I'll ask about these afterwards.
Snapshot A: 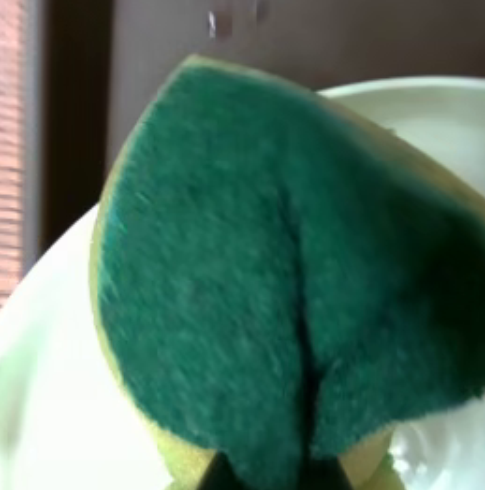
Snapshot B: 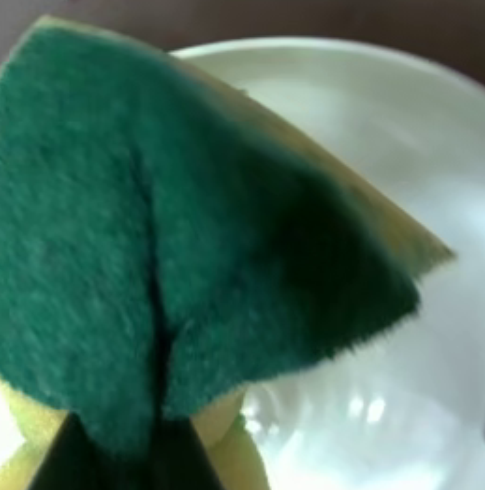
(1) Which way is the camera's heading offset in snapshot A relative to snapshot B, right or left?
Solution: left
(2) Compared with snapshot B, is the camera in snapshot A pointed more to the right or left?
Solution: left
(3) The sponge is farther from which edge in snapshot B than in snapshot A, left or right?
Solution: right
